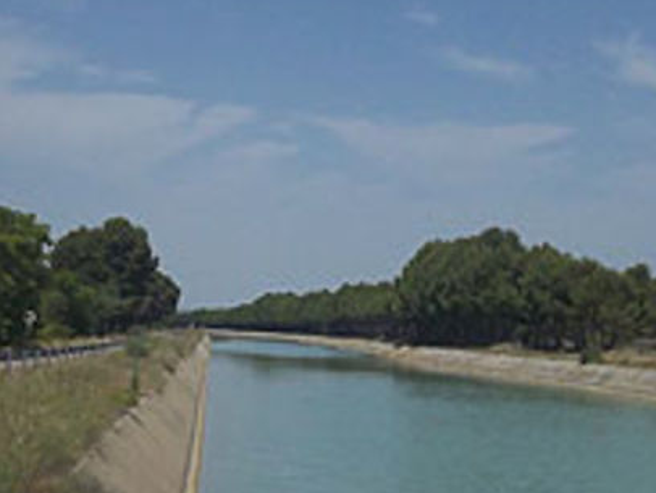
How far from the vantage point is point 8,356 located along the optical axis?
35.4 meters

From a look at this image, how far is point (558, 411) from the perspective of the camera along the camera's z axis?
54.3 m

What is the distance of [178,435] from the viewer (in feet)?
121

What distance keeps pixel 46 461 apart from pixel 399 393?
2016 inches

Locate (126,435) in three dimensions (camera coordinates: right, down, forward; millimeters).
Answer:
(-4353, 4094, 26301)

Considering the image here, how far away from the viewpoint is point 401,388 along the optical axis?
7145cm

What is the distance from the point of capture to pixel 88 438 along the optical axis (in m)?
21.3

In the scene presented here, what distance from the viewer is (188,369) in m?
70.8

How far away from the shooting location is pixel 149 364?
51.5 meters

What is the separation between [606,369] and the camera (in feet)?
231

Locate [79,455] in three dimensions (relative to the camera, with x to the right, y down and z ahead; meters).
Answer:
(-3.90, 3.28, 19.10)

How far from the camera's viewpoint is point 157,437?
31.5 metres

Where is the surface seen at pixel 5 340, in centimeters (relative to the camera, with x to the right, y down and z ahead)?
(-1562, 456, 5910)
